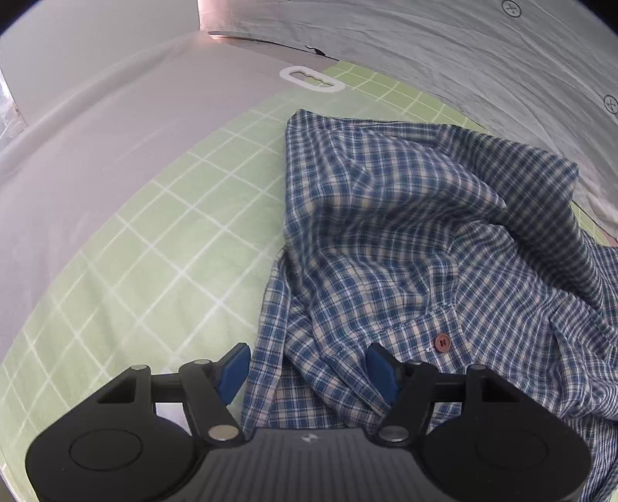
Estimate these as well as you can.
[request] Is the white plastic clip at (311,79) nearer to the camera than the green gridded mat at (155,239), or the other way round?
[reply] The green gridded mat.
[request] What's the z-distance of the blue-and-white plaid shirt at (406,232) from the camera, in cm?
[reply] 20.7 cm.
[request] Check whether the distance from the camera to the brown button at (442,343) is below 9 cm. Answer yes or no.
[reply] No.
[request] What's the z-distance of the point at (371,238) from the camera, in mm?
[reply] 204 mm.
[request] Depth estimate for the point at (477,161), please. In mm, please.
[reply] 220 mm.
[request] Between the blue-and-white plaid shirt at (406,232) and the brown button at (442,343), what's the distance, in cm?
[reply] 8.7 cm.
